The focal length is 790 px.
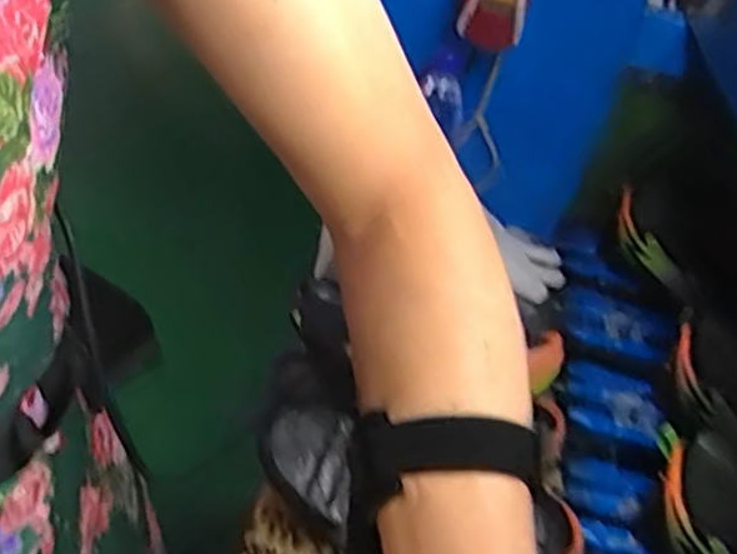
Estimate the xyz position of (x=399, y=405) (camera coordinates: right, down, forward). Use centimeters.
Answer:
(1.1, 4.9, 30.6)

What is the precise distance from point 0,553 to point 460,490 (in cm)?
18.3

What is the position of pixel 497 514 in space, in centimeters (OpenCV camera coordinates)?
(4.4, 8.1, 27.8)

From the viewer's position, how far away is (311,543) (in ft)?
2.007

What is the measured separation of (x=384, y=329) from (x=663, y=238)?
0.738 m

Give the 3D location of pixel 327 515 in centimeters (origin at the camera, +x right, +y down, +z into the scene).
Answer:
(-3.2, 18.0, 60.7)

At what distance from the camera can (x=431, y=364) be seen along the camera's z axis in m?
0.302

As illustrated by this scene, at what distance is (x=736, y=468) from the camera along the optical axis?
2.097 ft

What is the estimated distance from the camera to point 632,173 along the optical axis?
0.990m

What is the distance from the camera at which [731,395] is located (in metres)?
0.762

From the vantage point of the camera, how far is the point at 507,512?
0.918 feet

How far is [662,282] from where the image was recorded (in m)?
0.973

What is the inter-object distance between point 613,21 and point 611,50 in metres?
0.030

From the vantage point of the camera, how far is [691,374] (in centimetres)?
79.5

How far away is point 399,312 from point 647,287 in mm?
751

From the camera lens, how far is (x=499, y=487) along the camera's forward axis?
0.284 meters
